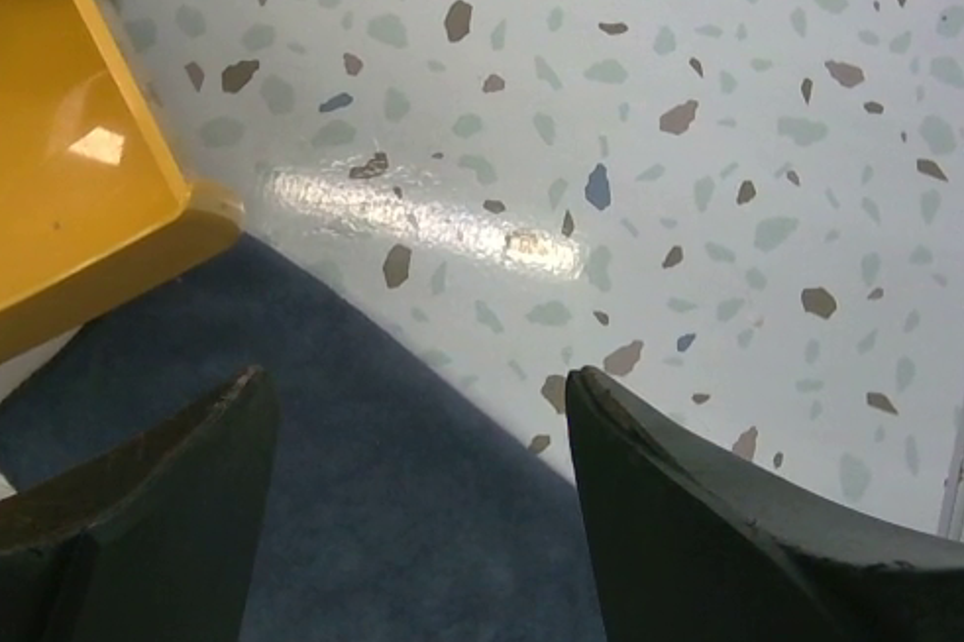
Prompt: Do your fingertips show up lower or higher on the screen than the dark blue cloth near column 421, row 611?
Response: higher

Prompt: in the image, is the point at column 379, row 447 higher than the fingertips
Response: no

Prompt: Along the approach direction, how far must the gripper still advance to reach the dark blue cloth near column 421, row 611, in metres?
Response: 0.03m

